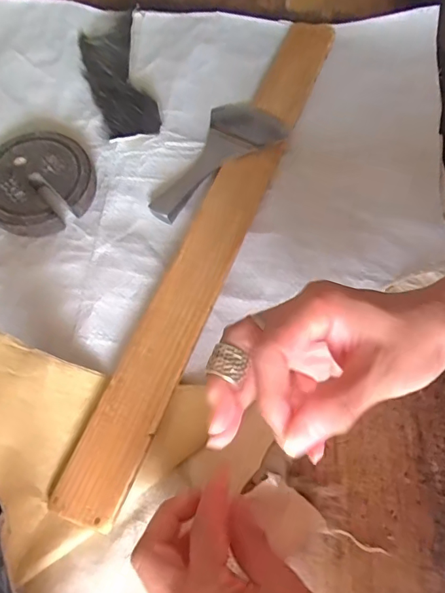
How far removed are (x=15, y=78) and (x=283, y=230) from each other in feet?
1.016

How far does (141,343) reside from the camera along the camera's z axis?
344mm

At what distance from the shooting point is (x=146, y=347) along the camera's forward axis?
1.121 ft

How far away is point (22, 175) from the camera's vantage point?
1.328ft

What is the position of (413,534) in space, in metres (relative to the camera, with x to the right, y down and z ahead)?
(0.129, 0.161, 0.314)

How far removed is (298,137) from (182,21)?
192 mm

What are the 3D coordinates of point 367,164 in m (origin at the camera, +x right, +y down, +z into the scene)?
(0.128, -0.117, 0.410)

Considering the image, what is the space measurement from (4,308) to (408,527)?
1.104 feet

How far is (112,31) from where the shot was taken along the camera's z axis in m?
0.469

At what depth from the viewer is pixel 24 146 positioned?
0.415 m

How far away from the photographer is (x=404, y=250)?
1.248 ft

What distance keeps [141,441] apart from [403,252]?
0.252 m

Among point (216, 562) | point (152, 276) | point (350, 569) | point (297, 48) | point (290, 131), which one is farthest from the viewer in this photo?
point (297, 48)

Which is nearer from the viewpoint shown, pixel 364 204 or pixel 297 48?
pixel 364 204

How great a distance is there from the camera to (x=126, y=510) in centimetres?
31.6

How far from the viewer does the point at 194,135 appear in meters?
0.433

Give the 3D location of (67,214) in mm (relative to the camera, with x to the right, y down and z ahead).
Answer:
(-137, -73, 410)

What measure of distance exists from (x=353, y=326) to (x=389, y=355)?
22 mm

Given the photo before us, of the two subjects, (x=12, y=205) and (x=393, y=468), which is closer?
(x=393, y=468)

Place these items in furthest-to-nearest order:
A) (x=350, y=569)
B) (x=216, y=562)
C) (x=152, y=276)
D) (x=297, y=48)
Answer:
(x=297, y=48) > (x=152, y=276) > (x=350, y=569) > (x=216, y=562)

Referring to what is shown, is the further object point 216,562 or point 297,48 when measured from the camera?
point 297,48

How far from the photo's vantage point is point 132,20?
1.586 ft

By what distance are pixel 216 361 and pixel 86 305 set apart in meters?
0.163
